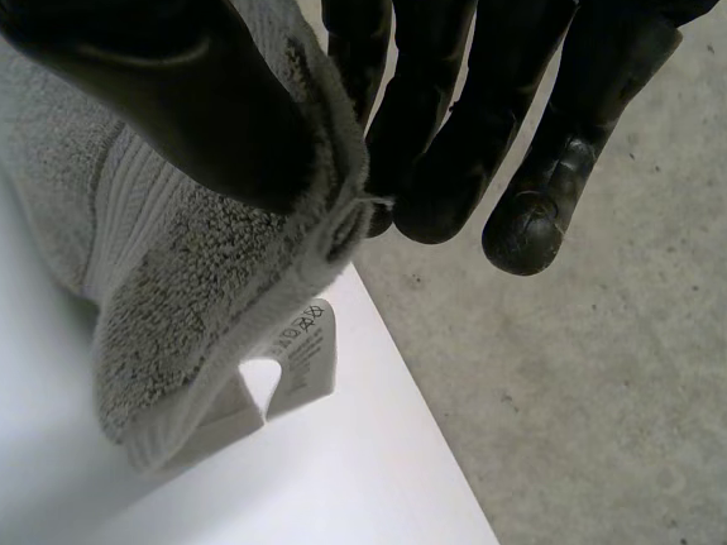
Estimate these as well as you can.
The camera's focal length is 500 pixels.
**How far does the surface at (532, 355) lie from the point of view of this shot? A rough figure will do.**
Around 647 mm.

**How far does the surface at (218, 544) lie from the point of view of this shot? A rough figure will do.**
Around 332 mm.

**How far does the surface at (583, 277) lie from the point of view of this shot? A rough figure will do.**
Around 621 mm.

